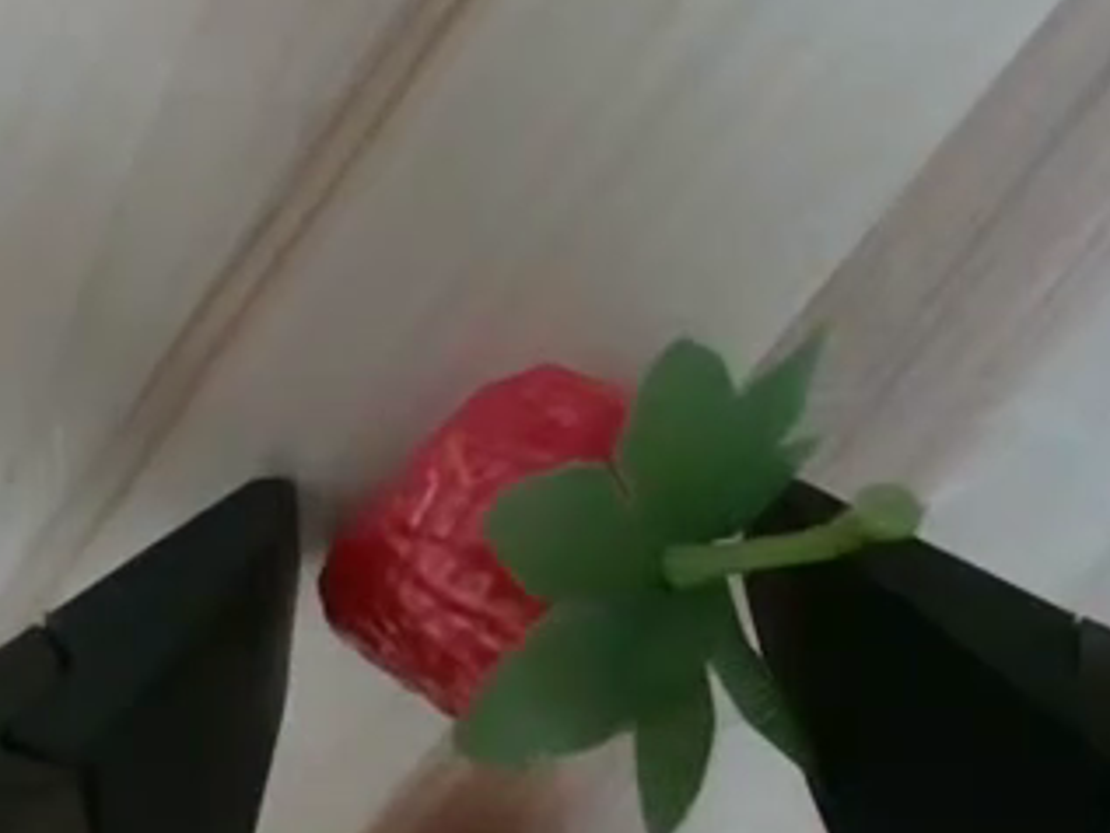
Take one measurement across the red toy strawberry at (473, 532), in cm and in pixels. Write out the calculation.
True span ≈ 3.3 cm
Edges: (368, 658), (601, 379)
Apparent span = √((601 - 368)² + (658 - 379)²) = 363 px
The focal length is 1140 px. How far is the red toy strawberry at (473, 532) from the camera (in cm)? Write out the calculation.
Distance from the camera = focal length · true span / apparent span = 1140 · 3.3 / 363 = 10.4 cm
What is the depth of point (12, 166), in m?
0.095
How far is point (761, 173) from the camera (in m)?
0.101
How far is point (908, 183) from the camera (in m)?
0.103
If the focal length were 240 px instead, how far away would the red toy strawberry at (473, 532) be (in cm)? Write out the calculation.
Distance from the camera = focal length · true span / apparent span = 240 · 3.3 / 363 = 2.2 cm
